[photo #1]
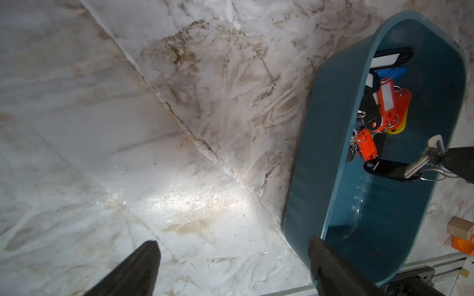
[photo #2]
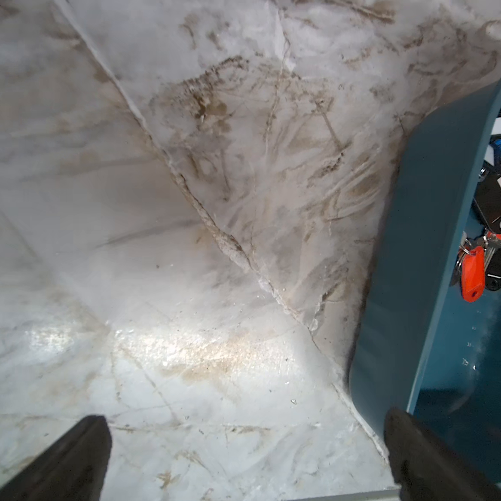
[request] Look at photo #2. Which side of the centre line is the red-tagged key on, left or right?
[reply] right
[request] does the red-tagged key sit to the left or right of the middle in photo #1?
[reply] right
